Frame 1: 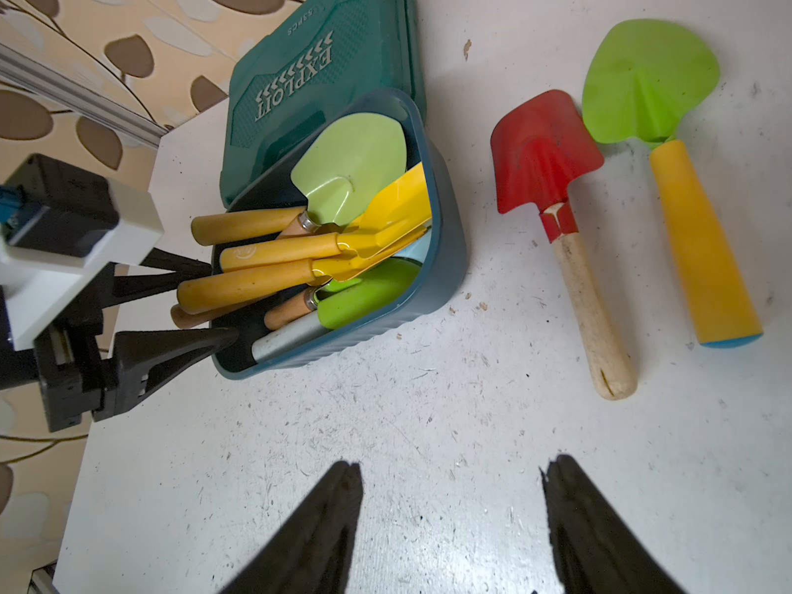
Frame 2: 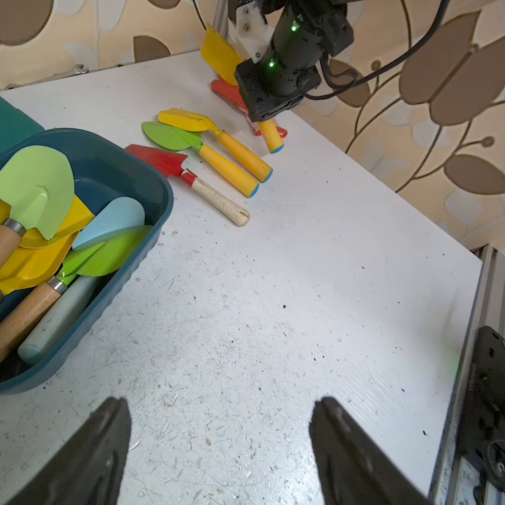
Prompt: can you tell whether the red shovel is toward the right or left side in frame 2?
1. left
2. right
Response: 1

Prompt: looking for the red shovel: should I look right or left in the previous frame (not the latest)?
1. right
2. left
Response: 1

